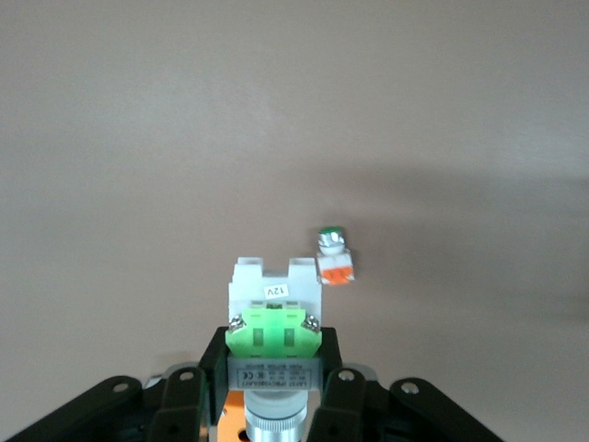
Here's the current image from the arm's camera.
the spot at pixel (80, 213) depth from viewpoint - 44 cm
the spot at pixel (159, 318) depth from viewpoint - 46 cm
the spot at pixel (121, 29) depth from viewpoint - 39 cm
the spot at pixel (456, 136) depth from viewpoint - 40 cm
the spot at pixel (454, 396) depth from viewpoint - 46 cm
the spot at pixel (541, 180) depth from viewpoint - 40 cm
